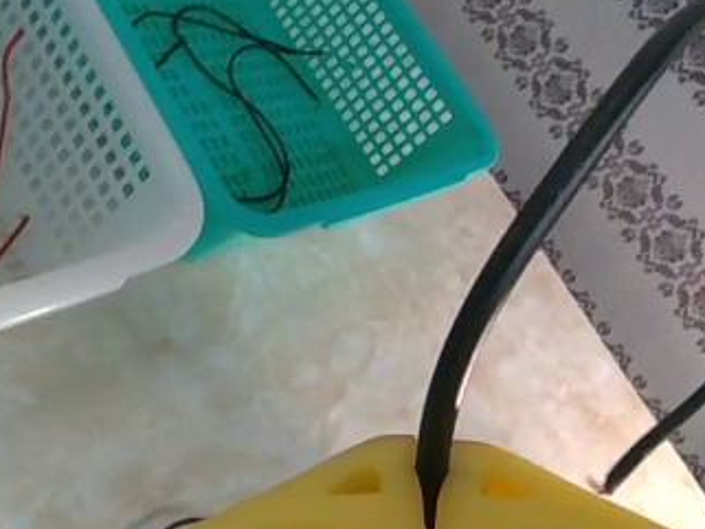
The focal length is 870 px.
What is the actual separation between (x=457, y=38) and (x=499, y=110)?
8.7cm

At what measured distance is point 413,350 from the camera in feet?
2.038

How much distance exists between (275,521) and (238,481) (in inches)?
17.06

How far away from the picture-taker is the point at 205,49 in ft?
2.128

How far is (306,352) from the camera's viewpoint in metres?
0.567

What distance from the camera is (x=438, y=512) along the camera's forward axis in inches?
3.05

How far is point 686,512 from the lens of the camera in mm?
701

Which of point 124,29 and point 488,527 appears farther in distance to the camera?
point 124,29

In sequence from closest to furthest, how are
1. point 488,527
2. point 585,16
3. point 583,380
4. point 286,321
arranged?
point 488,527, point 286,321, point 583,380, point 585,16

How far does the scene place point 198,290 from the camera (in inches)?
21.37

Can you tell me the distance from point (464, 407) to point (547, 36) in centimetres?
37.2

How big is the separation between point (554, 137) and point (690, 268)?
176 millimetres

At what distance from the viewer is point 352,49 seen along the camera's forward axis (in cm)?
66.6

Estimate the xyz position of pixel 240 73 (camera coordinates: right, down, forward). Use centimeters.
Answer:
(-8.4, -14.6, 65.5)

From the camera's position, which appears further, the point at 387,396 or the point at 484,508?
the point at 387,396

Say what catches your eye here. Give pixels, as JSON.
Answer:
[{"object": "thin black cable", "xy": [675, 31]}]

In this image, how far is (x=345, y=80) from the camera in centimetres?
67.4

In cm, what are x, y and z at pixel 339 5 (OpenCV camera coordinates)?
(-1.0, -20.4, 66.8)
